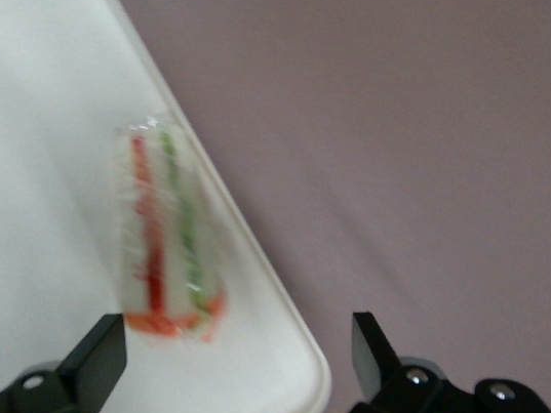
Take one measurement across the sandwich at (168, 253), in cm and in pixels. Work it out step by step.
Actual span ≈ 15.1 cm
Edges: (159, 116), (174, 335)
Span in the image = √((174 − 159)² + (335 − 116)²) = 220 px
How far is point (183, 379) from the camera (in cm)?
27.2
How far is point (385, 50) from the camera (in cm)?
30.1
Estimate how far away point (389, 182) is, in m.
0.29
